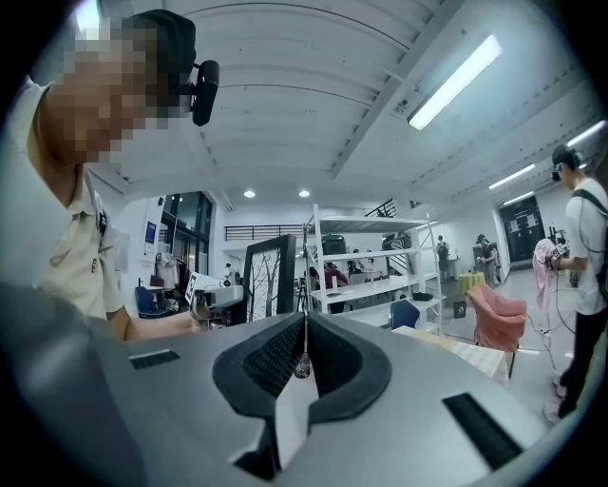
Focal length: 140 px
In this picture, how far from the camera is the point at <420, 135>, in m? 1.415 m
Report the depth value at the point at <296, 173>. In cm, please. 220.1 cm
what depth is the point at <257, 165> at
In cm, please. 203.2 cm
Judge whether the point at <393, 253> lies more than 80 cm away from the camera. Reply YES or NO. YES
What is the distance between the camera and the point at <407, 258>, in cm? 244.8 cm
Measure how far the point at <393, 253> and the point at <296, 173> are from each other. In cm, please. 186.3 cm
